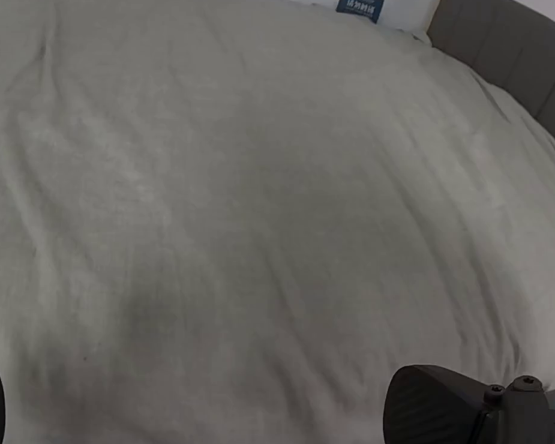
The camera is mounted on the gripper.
(1) Tell me: pixel column 480, row 314 or pixel column 106, row 380, which is nearer the camera?
Solution: Pixel column 106, row 380
(2) Depth reading at pixel column 276, row 359?
Solution: 18.7 centimetres
(3) Report the depth value at pixel column 143, row 425.
Solution: 13.9 centimetres
